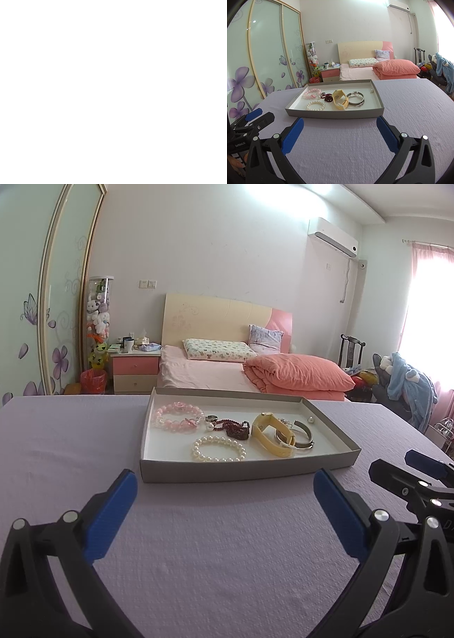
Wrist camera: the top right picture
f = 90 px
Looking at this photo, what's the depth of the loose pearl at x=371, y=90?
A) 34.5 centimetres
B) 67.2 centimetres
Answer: A
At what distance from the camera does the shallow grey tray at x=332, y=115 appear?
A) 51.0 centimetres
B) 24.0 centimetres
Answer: B
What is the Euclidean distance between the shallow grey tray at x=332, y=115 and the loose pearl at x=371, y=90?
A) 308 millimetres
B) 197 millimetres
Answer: B
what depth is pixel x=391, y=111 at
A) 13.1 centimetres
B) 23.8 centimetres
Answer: B
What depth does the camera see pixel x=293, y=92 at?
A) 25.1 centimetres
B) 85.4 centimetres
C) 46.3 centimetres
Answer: C
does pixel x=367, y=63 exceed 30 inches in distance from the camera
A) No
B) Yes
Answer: B
